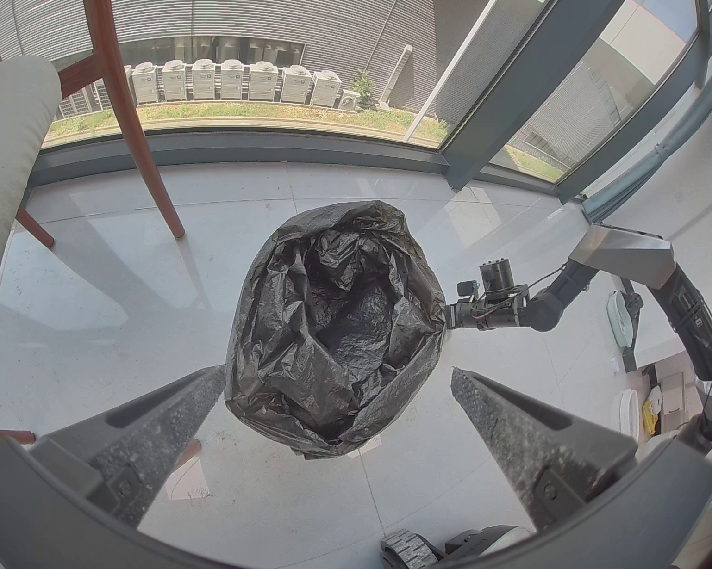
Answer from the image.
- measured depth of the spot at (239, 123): 0.535 m
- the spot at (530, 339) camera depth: 0.755 m
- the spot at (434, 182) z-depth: 0.867 m
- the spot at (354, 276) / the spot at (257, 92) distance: 0.577 m
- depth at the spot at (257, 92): 0.478 m
